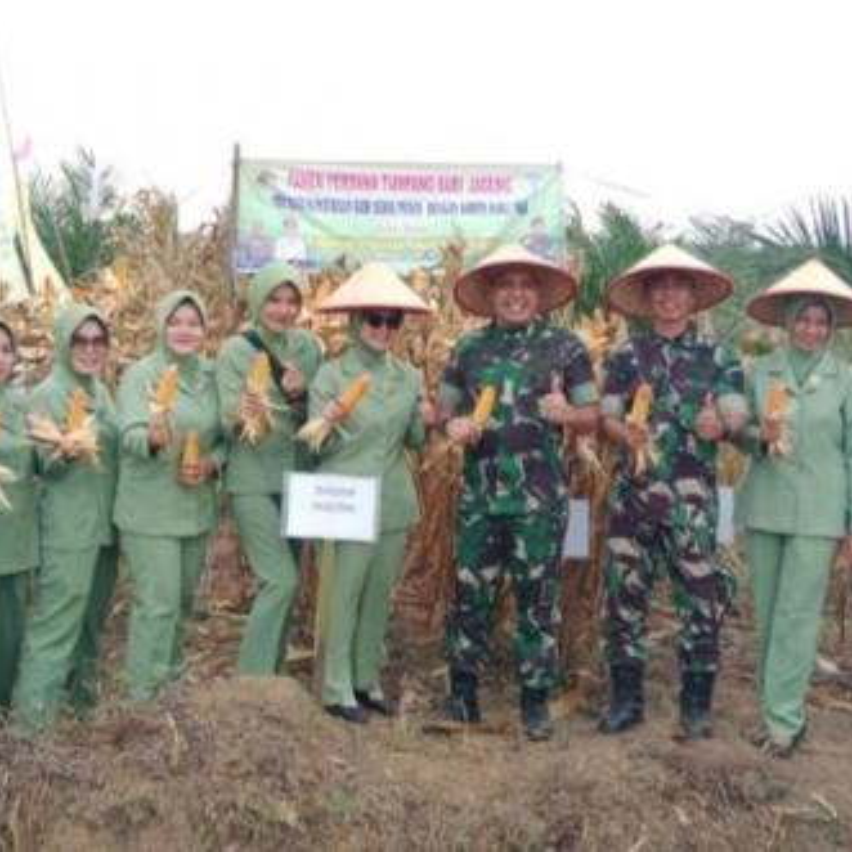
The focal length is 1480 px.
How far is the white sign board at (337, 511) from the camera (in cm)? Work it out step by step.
Opposite edges: (282, 507), (380, 507)
True size ≈ 35.0 cm
Size in pixels = 380 − 282 = 98 px
Distance = focal length × true size / size in pixels = 1480 × 35.0 / 98 = 528.6 cm
